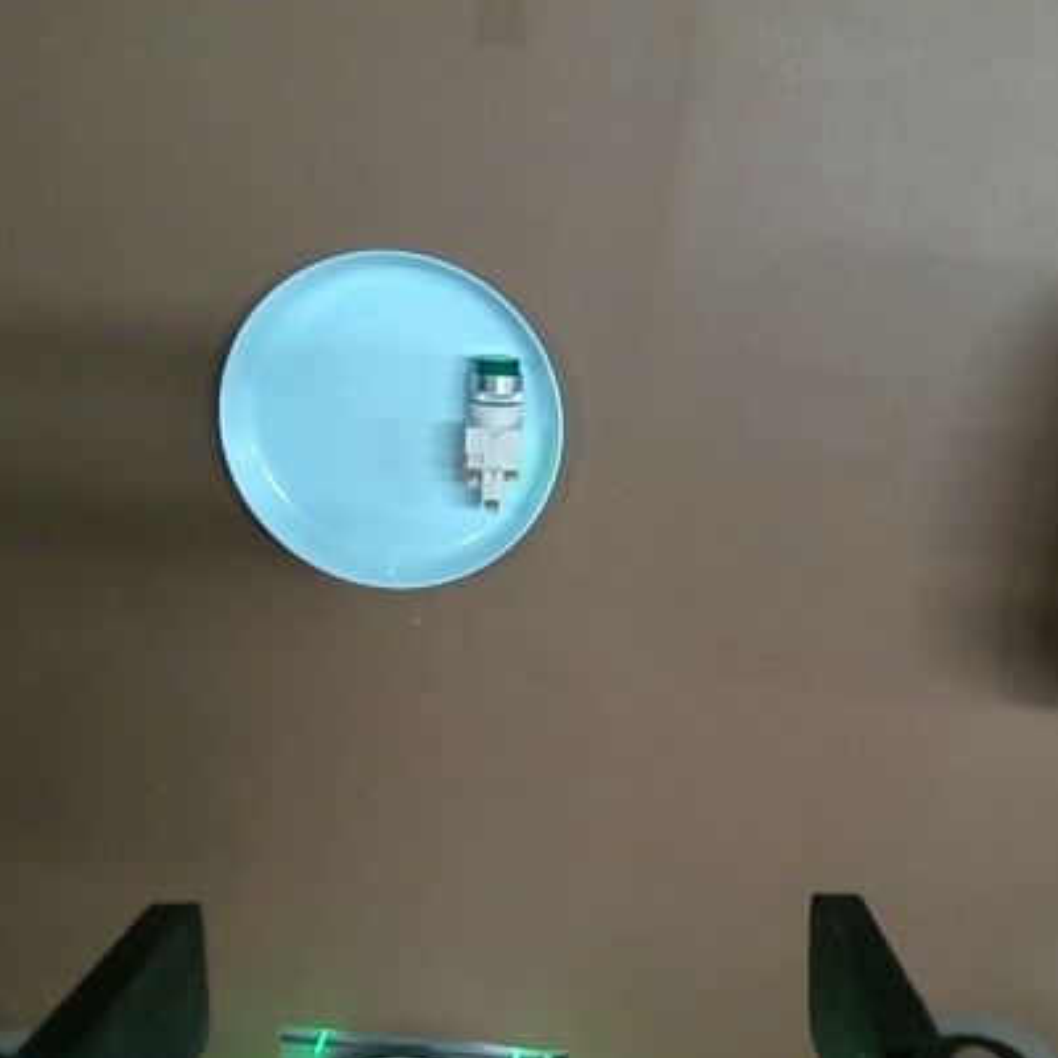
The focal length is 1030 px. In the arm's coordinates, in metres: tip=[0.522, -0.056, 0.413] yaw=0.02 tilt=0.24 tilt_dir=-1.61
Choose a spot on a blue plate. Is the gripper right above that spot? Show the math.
Blue plate: pixel (347, 363)
Where the gripper would land: (565, 406)
Gap right in the image ≈ -0.119 m
Gap up in the image ≈ 0.024 m
Image right, in the arm's axes = (cos(yaw), sin(yaw)) = (cos(0.02), sin(0.02)) = (1.000, 0.020)
Image up, in the arm's axes = (-sin(yaw), cos(yaw)) = (-0.020, 1.000)
Move = gap right × image right + gap up × image up = -0.119 × (1.000, 0.020) + 0.024 × (-0.020, 1.000) = (-0.119, 0.022) m
Goal = tip + move = (0.522, -0.056) + (-0.119, 0.022) = (0.403, -0.034) m
Distance to move = √((-0.119)² + 0.022²) = 0.121 m
Lined up (within 0.02 m)? 0.121 ≥ 0.02, so no
